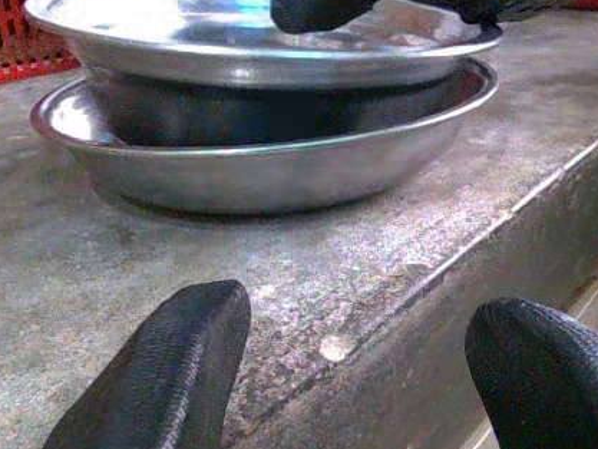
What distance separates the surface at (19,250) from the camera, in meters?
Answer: It's about 0.180 m away.
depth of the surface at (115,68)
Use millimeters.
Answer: About 166 mm from the camera.
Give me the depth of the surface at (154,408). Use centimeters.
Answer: 6.4 cm.
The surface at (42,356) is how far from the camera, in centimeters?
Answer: It's about 13.2 cm away.
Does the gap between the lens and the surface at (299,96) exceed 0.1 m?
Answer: yes
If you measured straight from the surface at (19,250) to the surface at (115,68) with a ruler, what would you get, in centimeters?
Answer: ~6.3 cm
